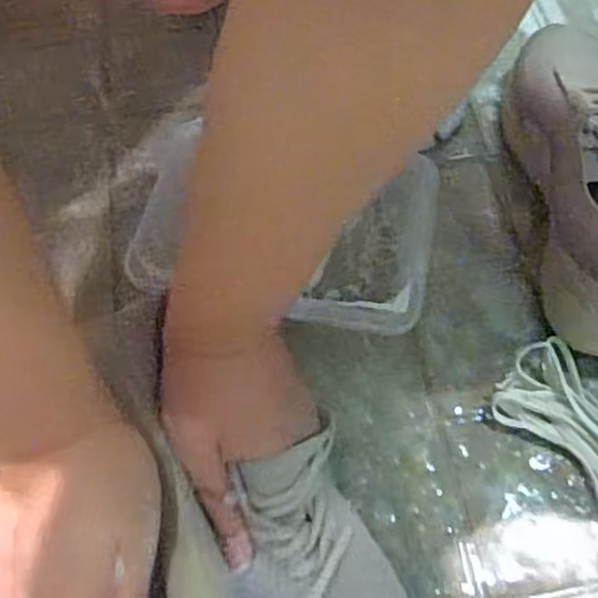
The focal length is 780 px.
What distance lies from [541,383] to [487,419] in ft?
0.13

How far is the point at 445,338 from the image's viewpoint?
51.0 cm

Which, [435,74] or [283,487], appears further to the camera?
[283,487]

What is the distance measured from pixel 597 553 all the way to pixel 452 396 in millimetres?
113

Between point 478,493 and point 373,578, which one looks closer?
point 373,578

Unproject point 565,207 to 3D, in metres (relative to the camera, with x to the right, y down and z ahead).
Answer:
(0.164, -0.057, 0.471)

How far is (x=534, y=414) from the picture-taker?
18.87 inches

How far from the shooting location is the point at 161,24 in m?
0.63

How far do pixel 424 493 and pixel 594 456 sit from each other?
10.0 centimetres

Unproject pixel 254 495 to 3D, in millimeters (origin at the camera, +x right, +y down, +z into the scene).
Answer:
(-21, 94, 399)

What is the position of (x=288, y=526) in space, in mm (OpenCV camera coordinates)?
(-5, 110, 404)

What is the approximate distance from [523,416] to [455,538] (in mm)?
82

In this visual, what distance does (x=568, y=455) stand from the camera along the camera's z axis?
0.47 meters

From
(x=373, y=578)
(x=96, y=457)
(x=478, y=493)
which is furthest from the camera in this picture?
(x=478, y=493)

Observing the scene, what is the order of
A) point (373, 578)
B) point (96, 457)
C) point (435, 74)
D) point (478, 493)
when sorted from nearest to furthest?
point (435, 74), point (96, 457), point (373, 578), point (478, 493)

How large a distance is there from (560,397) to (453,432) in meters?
0.07

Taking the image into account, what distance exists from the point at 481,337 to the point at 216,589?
23.5cm

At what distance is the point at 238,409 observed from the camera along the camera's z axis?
40.3cm

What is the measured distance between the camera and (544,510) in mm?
459

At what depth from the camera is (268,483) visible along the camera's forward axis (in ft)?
1.33

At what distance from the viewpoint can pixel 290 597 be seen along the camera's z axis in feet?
1.27

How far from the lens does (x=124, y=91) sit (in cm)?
61.6

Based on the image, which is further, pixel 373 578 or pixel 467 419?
pixel 467 419
